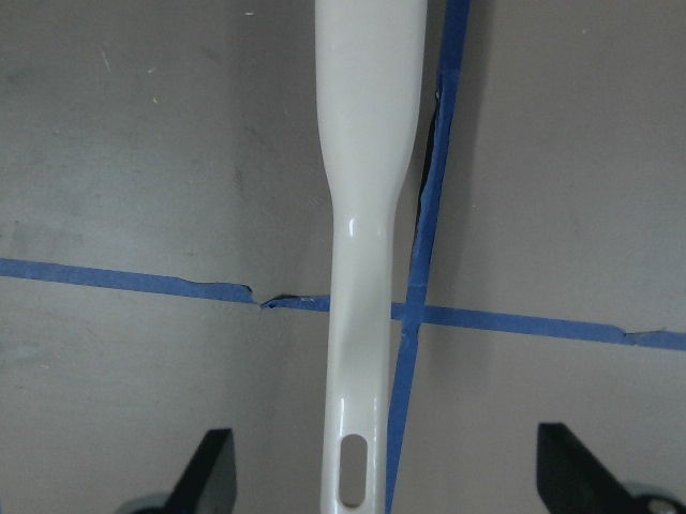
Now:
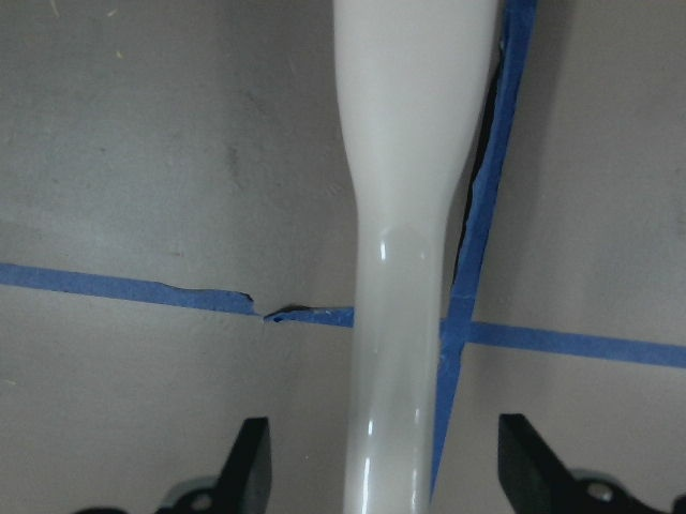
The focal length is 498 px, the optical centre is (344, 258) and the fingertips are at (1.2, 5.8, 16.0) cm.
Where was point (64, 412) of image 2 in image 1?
[89, 392]
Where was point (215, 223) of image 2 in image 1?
[224, 228]
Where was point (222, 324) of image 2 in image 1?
[226, 312]
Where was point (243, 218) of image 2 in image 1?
[246, 225]
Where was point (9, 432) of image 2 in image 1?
[39, 412]
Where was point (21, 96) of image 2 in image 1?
[77, 131]
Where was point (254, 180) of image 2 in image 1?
[255, 195]
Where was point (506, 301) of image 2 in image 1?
[451, 288]
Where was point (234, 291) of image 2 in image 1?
[237, 284]
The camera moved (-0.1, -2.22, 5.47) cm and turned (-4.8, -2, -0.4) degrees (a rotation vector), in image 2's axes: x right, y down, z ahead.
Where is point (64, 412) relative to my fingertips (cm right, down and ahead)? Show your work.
Same point in image 1: (89, 392)
Lens distortion: small
Without the rotation = (89, 392) rotated by (4.8, 2, 0.4) degrees = (114, 345)
Shift in y = 345 - 412 = -67 px
Pixels from centre = 345 - 258 = 87 px
Depth = (focal length * move down - pixels from centre * move ahead) / shift = (498 * (-2.22) - 87 * 5.47) / (-67) = (-1105.56 - 475.89) / (-67) = -1581.45 / (-67) = 23.6 cm
Right of the camera = (x - centre x) * depth / focal length = (64 - 344) * 23.6 / 498 = -13.3 cm
Down from the camera = (y - centre y) * depth / focal length = (412 - 258) * 23.6 / 498 = 7.3 cm
From the fingertips = (right, down, depth) - fingertips = (-13.3, 7.3, 23.6) - (1.2, 5.8, 16.0) = (-14.5, 1.5, 7.6) cm
Between the fingers? no
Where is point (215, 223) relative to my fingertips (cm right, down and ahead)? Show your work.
Same point in image 1: (224, 228)
Lens distortion: small
Without the rotation = (224, 228) rotated by (4.8, 2, 0.4) degrees = (242, 185)
Shift in y = 185 - 223 = -38 px
Pixels from centre = 185 - 258 = -73 px
Depth = (focal length * move down - pixels from centre * move ahead) / shift = (498 * (-2.22) - (-73) * 5.47) / (-38) = (-1105.56 - (-399.31)) / (-38) = -706.25 / (-38) = 18.6 cm
Right of the camera = (x - centre x) * depth / focal length = (215 - 344) * 18.6 / 498 = -4.8 cm
Down from the camera = (y - centre y) * depth / focal length = (223 - 258) * 18.6 / 498 = -1.3 cm
From the fingertips = (right, down, depth) - fingertips = (-4.8, -1.3, 18.6) - (1.2, 5.8, 16.0) = (-6.0, -7.1, 2.6) cm
Between the fingers? no
